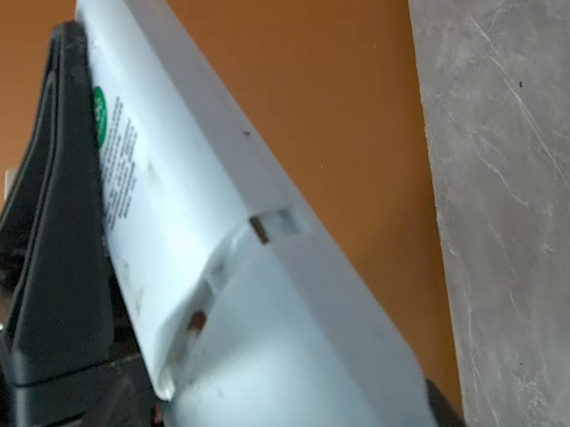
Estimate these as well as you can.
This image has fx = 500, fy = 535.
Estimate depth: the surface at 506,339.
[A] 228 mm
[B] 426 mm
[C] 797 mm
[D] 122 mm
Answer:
[B] 426 mm
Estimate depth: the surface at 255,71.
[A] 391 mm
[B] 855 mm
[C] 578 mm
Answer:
[C] 578 mm
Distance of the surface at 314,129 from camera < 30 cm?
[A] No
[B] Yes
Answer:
[A] No
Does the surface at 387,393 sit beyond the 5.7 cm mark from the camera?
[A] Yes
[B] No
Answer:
[A] Yes
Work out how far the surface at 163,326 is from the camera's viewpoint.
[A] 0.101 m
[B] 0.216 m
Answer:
[A] 0.101 m
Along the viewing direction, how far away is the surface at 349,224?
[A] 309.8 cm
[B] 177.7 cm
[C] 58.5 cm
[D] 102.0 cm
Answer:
[C] 58.5 cm
